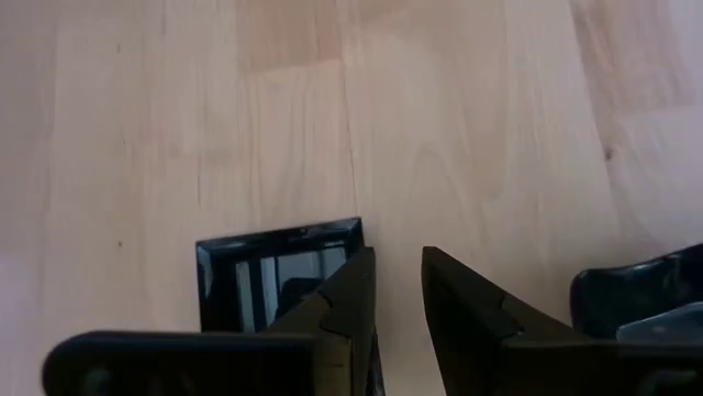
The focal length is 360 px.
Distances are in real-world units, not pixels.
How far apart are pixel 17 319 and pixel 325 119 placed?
159 millimetres

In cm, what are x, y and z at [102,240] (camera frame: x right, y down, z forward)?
(-10.9, 1.7, 15.3)

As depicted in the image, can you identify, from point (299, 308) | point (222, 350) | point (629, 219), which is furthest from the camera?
point (629, 219)

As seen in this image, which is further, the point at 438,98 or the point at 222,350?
the point at 438,98

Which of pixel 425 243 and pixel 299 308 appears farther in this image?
pixel 425 243

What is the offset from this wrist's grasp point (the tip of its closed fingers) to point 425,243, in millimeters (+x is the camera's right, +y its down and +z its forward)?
(17, -3, 26)

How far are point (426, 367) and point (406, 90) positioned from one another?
0.353ft

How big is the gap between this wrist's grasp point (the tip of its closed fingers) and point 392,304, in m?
0.031

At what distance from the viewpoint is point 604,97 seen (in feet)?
0.447

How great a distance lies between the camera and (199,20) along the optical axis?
0.540 ft

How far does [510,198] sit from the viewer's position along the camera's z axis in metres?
0.135

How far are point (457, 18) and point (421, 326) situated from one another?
127 millimetres

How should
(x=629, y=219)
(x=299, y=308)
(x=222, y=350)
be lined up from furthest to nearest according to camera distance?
1. (x=629, y=219)
2. (x=299, y=308)
3. (x=222, y=350)

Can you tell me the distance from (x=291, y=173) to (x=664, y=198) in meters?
0.140

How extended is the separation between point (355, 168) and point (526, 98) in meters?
0.073

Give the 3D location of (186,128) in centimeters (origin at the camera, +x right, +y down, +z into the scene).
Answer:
(-7.4, -3.3, 15.7)

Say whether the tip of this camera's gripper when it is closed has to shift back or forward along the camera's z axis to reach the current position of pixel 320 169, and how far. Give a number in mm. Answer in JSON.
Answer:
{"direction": "forward", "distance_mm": 36}

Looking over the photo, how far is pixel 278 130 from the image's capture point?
151mm

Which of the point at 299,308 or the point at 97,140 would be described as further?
the point at 97,140

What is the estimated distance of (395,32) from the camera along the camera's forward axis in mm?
151

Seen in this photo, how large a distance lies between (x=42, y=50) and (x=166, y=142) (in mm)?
87

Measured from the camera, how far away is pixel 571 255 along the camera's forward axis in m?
0.129

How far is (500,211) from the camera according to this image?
13.4 cm

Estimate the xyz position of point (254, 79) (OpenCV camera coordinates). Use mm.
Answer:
(-44, -54, 156)

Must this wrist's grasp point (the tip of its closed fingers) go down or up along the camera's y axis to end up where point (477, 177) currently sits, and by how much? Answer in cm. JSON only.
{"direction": "up", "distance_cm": 2.8}

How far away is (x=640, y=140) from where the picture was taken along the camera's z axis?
132 millimetres

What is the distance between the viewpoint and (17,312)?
153mm
